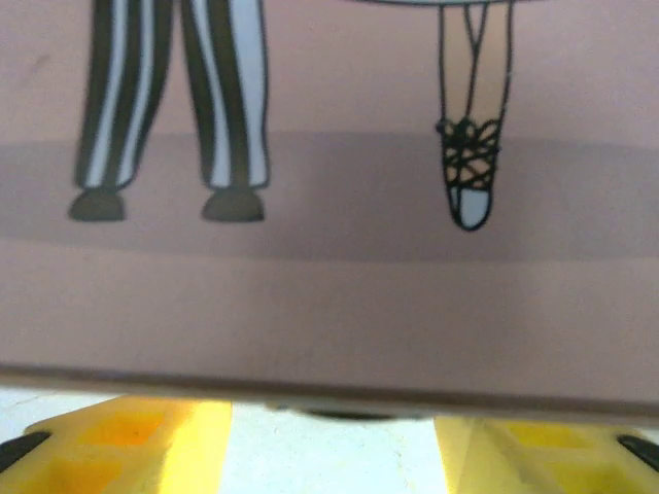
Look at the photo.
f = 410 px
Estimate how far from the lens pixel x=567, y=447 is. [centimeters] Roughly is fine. 6 cm from the camera.
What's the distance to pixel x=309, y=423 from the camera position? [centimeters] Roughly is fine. Close to 13 cm.
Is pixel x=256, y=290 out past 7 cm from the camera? No.
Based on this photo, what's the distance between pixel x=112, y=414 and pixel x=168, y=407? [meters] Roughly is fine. That's roughly 0.01 m.
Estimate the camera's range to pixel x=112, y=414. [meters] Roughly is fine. It's 0.07 m away.
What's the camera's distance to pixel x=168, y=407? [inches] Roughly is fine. 3 in, roughly.
